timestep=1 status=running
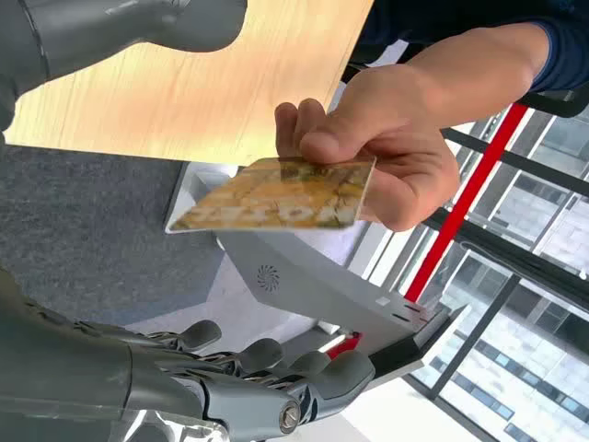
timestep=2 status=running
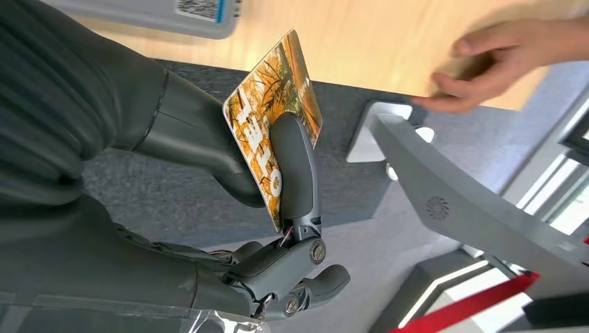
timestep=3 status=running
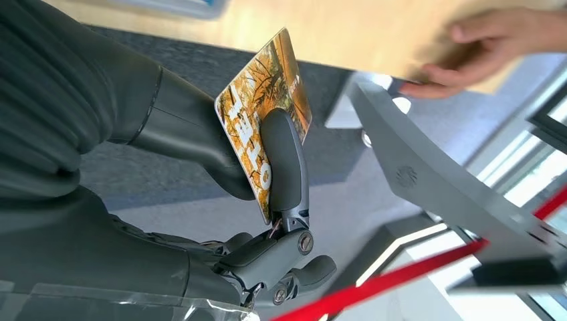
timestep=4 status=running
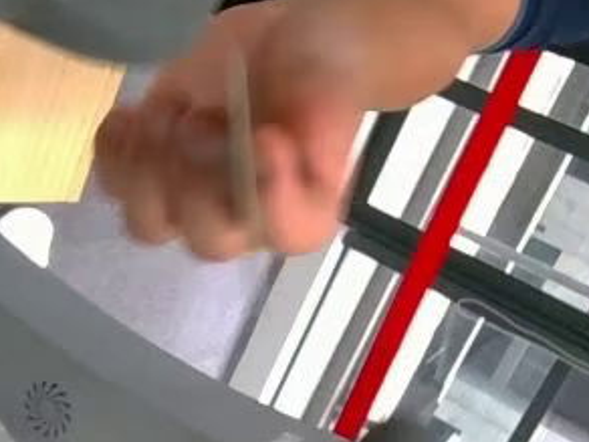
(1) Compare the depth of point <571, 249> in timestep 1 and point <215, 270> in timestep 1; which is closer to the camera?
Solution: Point <215, 270> in timestep 1.
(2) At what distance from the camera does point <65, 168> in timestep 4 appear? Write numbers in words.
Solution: Sixty-five centimetres.
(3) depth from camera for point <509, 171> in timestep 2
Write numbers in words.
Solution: Two hundred seventy-eight centimetres.
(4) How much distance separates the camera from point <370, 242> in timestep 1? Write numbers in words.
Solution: Three hundred seventy-two centimetres.
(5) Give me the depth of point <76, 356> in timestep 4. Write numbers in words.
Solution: One hundred thirty centimetres.
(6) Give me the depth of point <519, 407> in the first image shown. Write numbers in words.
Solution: Three hundred forty-eight centimetres.
